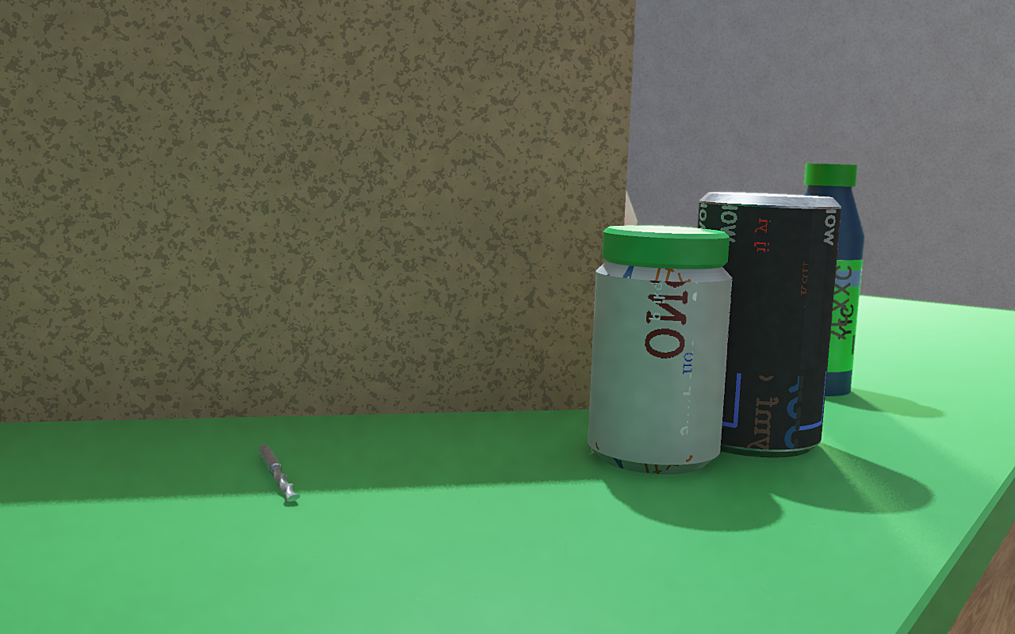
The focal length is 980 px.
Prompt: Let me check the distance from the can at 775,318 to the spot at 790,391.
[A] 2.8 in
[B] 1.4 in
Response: B

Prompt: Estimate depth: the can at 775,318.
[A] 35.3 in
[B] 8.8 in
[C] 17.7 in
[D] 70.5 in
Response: C

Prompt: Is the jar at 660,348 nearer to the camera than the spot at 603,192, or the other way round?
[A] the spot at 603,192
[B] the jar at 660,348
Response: B

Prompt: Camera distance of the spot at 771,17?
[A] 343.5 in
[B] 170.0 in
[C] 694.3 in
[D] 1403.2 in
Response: B

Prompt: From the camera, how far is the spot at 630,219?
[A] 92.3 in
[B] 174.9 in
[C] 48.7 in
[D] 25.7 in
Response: D

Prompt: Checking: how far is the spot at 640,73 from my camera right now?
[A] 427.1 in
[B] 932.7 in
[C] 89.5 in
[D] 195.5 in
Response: D

